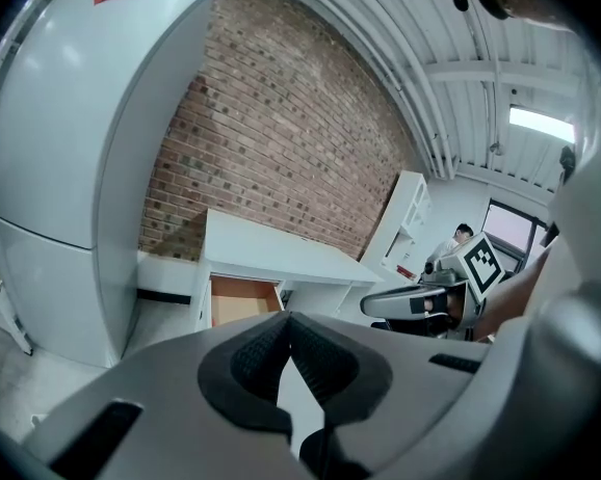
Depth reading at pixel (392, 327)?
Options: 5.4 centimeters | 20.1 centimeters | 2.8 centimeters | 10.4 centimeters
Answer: 20.1 centimeters
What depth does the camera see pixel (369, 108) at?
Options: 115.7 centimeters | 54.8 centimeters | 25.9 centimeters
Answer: 115.7 centimeters
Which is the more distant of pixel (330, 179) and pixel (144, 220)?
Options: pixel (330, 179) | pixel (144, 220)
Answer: pixel (330, 179)
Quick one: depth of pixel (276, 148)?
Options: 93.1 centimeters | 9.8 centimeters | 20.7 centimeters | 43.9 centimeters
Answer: 93.1 centimeters
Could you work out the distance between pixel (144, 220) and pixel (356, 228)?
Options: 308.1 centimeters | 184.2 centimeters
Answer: 184.2 centimeters
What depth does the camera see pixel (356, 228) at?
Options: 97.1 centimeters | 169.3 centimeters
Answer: 169.3 centimeters
